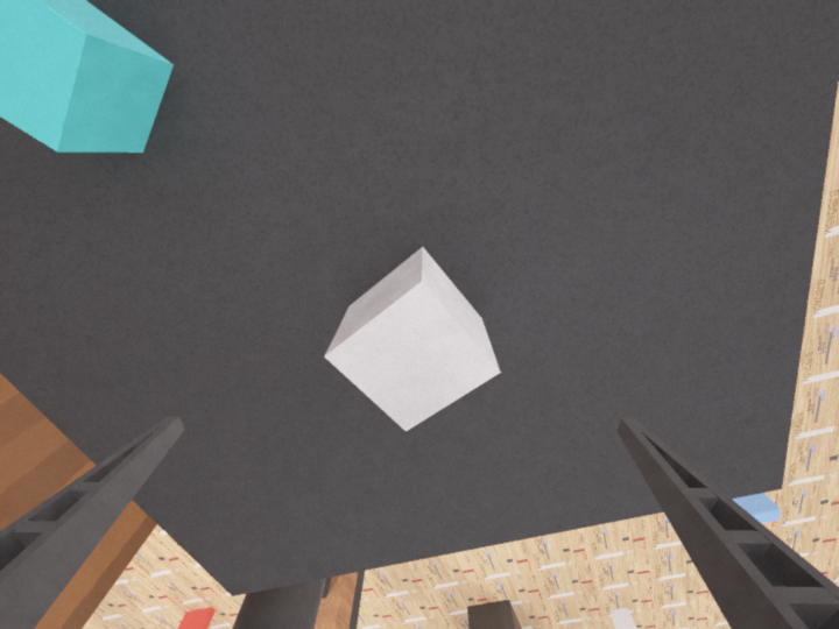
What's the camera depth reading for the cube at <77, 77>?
0.13 meters

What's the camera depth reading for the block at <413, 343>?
0.16 meters

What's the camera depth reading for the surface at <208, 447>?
0.27 meters

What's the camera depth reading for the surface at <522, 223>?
0.19 meters

